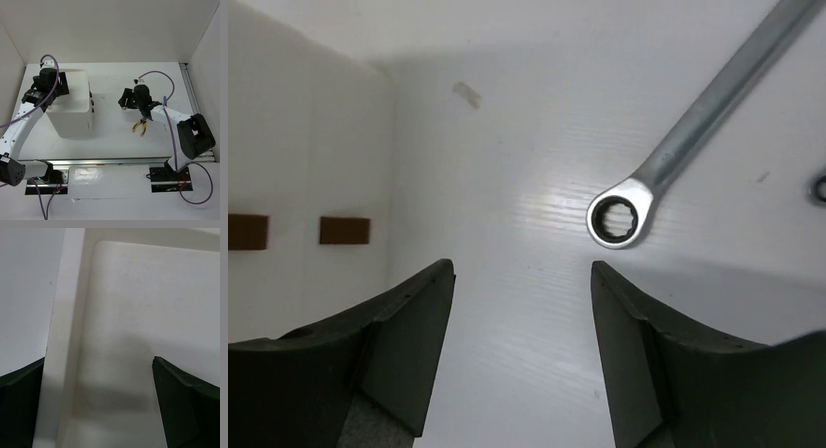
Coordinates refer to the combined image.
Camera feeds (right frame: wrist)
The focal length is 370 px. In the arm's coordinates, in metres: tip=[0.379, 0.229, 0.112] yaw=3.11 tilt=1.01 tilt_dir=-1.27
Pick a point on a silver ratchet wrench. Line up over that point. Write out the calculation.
Silver ratchet wrench: at (705, 110)
Spot straight below the gripper: (597, 257)
Gap right in the picture ≈ 0.064 m
Gap up in the picture ≈ 0.085 m
Picture right, in the arm's axes = (cos(yaw), sin(yaw)) = (cos(3.11), sin(3.11)) = (-1.000, 0.032)
Picture up, in the arm's axes = (-sin(yaw), cos(yaw)) = (-0.032, -1.000)
Move = gap right · picture right + gap up · picture up = 0.064 · (-1.000, 0.032) + 0.085 · (-0.032, -1.000) = (-0.067, -0.083) m
Goal = tip + move = (0.379, 0.229) + (-0.067, -0.083) = (0.312, 0.146) m
Length of the move = √((-0.067)² + (-0.083)²) = 0.107 m
Lined up to begin with (within 0.02 m)? 0.107 ≥ 0.02, so no
